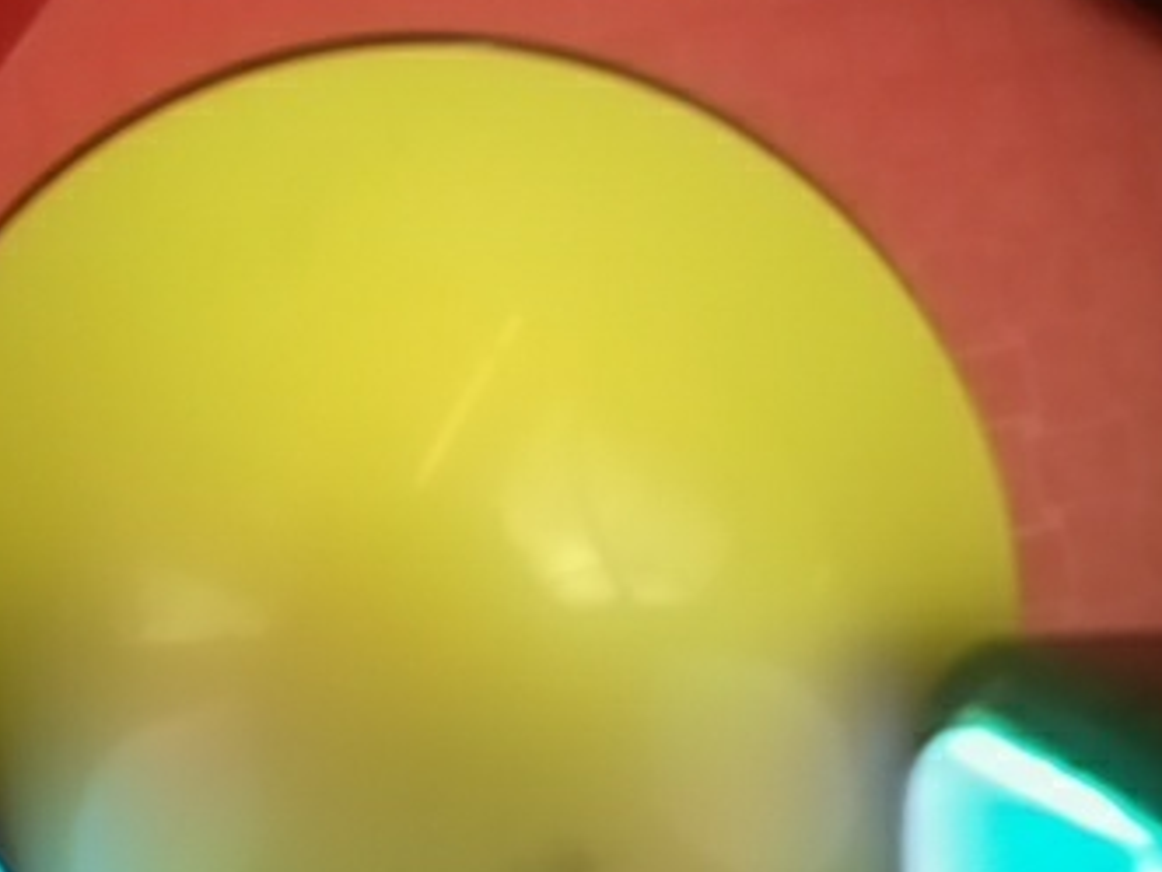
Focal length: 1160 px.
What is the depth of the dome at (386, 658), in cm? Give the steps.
Physical size ≈ 6.2 cm
Edge pixels: (24, 864), (941, 344)
Apparent size = sqrt((941 - 24)^2 + (864 - 344)^2) = 1054 px
Depth = focal length * physical size / apparent size = 1160 * 6.2 / 1054 = 6.8 cm
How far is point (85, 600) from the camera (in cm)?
6.4
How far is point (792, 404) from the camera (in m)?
0.067
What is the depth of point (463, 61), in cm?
7.0
